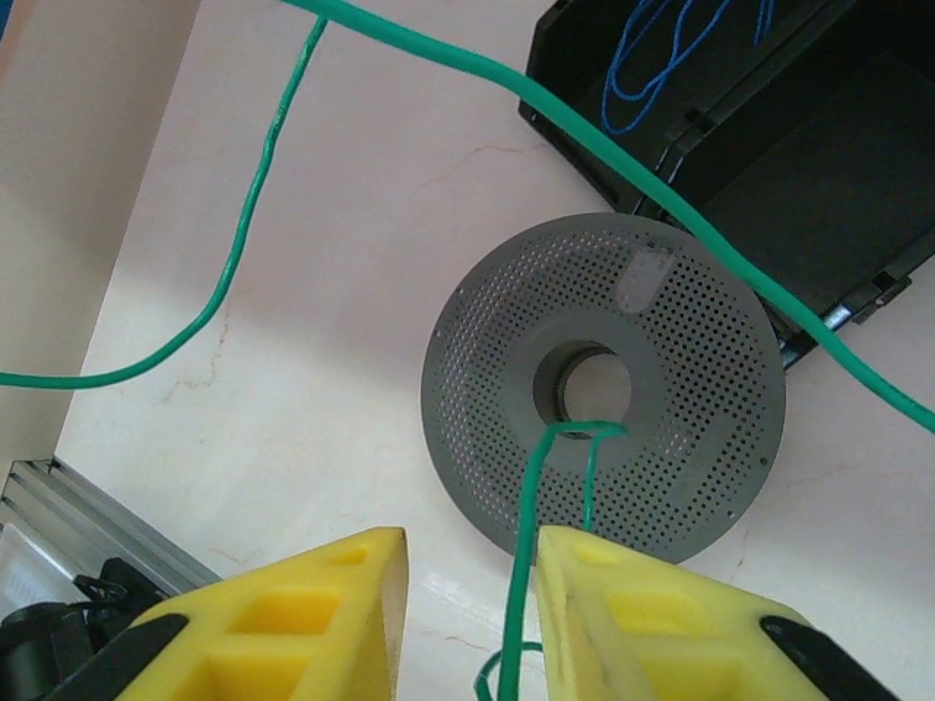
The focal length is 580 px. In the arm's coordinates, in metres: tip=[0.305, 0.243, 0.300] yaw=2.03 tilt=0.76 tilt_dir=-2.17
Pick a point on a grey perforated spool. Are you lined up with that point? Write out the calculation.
Grey perforated spool: at (685, 365)
Going straight down, the gripper lands at: (655, 486)
Gap right in the image ≈ 0.019 m
Gap up in the image ≈ 0.061 m
Image right, in the arm's axes = (cos(yaw), sin(yaw)) = (cos(2.03), sin(2.03)) = (-0.443, 0.896)
Image up, in the arm's axes = (-sin(yaw), cos(yaw)) = (-0.896, -0.443)
Move = gap right * image right + gap up * image up = 0.019 * (-0.443, 0.896) + 0.061 * (-0.896, -0.443) = (-0.063, -0.010) m
Target = tip + move = (0.305, 0.243) + (-0.063, -0.010) = (0.242, 0.233) m
Length of the move = sqrt((-0.063)^2 + (-0.010)^2) = 0.064 m
Lined up (within 0.02 m)? 0.064 >= 0.02, so no
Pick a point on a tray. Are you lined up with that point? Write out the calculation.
Tray: at (818, 161)
Going straight down, the gripper lands at: (655, 486)
Gap right in the image ≈ 0.096 m
Gap up in the image ≈ 0.185 m
Image right, in the arm's axes = (cos(yaw), sin(yaw)) = (cos(2.03), sin(2.03)) = (-0.443, 0.896)
Image up, in the arm's axes = (-sin(yaw), cos(yaw)) = (-0.896, -0.443)
Move = gap right * image right + gap up * image up = 0.096 * (-0.443, 0.896) + 0.185 * (-0.896, -0.443) = (-0.208, 0.004) m
Target = tip + move = (0.305, 0.243) + (-0.208, 0.004) = (0.097, 0.247) m
Length of the move = sqrt((-0.208)^2 + 0.004^2) = 0.208 m
Lined up (within 0.02 m)? 0.208 >= 0.02, so no
